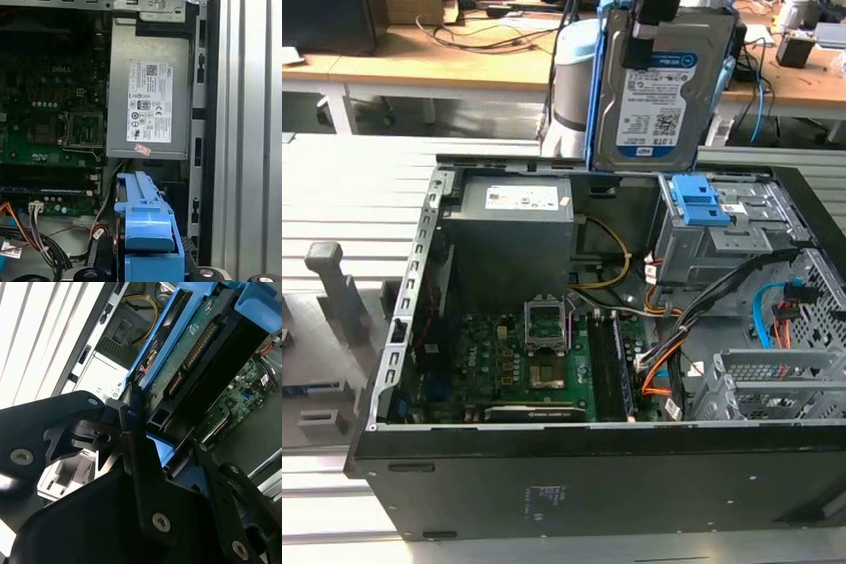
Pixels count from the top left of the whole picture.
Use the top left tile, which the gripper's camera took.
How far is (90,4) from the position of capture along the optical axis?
29.9 cm

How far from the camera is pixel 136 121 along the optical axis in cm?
31.8

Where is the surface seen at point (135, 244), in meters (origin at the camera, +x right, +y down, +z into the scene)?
(-0.002, 0.038, 0.125)

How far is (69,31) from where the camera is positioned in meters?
0.310

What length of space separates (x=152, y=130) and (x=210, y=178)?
0.070 meters

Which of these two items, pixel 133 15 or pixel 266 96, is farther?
pixel 266 96

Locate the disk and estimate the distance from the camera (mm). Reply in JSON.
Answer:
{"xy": [146, 226], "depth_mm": 129}

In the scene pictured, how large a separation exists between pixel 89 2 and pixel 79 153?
0.707 feet

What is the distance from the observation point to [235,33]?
1.599ft

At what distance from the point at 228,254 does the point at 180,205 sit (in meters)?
0.217

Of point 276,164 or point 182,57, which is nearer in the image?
point 182,57

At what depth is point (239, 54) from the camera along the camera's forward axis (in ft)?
1.603

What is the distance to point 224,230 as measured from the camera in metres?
0.494

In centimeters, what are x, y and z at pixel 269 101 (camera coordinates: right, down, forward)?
(18.9, -5.8, 49.4)

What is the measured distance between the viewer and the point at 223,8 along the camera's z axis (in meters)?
0.485

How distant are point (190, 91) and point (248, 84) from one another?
207mm

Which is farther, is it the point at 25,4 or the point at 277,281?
the point at 25,4

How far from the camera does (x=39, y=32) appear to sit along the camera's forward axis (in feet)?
1.040
